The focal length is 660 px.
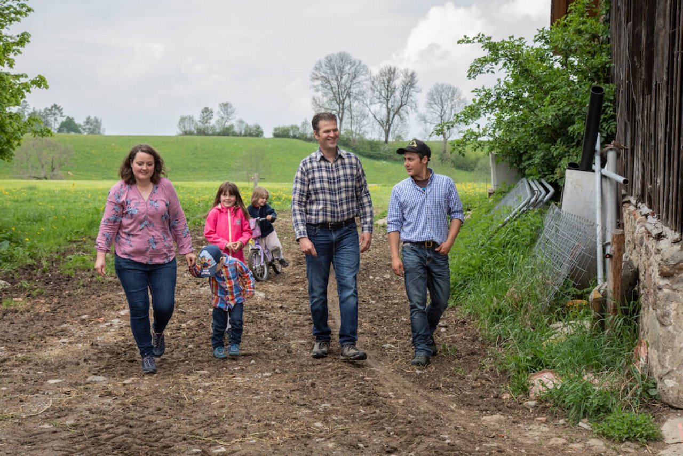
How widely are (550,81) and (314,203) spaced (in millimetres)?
6110

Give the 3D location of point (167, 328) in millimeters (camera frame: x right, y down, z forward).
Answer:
(-1972, 1136, 7453)

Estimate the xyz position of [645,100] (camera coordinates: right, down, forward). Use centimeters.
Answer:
(292, -122, 629)

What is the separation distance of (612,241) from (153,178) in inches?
162

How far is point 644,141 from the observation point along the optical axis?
20.6 feet

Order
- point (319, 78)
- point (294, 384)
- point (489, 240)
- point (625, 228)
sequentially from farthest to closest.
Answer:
point (319, 78), point (489, 240), point (625, 228), point (294, 384)

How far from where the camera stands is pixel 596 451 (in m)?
4.00

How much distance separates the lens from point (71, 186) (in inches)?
1321

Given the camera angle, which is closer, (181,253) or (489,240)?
(181,253)

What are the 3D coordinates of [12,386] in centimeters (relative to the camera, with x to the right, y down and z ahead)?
(-266, 128, 529)

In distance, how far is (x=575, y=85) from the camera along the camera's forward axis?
992cm

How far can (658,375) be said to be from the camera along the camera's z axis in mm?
4582

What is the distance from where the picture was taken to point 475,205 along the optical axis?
48.6 feet

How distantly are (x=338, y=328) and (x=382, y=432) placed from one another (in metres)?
3.21

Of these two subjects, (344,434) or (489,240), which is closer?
(344,434)

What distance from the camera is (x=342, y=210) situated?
6.05 meters

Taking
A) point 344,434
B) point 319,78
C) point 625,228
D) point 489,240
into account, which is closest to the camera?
point 344,434

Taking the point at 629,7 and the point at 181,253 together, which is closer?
the point at 181,253

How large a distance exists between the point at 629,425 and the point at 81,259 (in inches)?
364

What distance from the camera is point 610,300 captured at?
560 cm

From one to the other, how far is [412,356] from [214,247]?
2156 millimetres

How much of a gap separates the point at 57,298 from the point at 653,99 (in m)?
7.83

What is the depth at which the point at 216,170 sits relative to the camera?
61.6 metres
